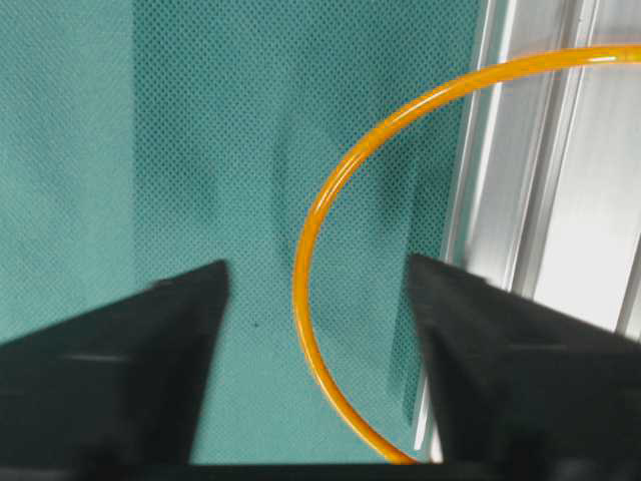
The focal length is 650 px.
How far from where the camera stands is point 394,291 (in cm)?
20.0

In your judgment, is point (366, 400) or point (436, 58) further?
point (366, 400)

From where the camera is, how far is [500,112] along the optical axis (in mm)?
156

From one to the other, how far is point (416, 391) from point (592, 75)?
110 millimetres

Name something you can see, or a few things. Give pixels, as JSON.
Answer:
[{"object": "band", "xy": [311, 242]}]

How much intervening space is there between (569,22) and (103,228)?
0.14m

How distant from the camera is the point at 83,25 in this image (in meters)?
0.17

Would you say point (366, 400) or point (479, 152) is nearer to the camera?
point (479, 152)

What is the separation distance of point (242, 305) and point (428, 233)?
0.199ft

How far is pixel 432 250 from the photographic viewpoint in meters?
0.19

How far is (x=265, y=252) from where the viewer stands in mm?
195

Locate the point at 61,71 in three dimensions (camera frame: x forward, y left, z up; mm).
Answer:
(177, 69, 49)

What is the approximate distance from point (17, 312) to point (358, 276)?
107 millimetres

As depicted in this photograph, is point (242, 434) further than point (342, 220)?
Yes

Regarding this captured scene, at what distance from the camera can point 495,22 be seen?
0.513 ft

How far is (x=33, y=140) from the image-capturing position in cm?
18.4

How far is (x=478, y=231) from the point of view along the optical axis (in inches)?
6.58

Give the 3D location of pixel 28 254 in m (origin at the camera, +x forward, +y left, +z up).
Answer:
(0.196, 0.087, -0.001)
